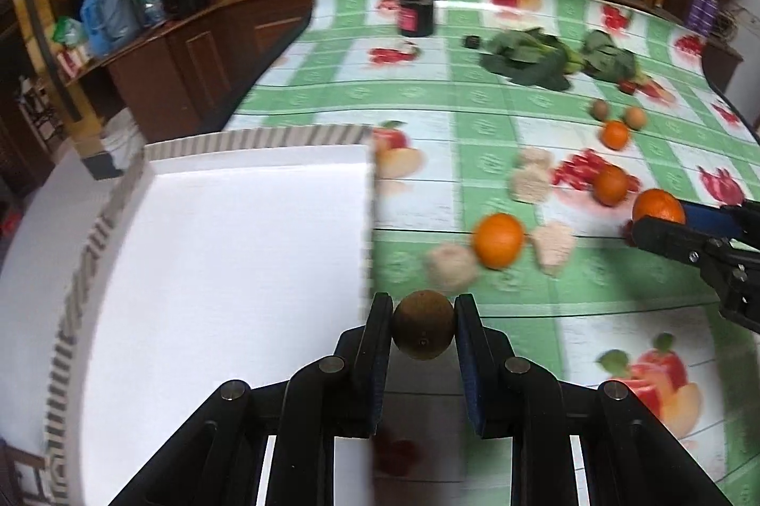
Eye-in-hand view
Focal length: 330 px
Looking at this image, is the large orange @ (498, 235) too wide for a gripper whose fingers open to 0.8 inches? Yes
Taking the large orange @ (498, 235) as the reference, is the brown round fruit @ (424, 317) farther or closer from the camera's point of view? closer
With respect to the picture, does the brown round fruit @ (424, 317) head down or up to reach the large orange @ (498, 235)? up
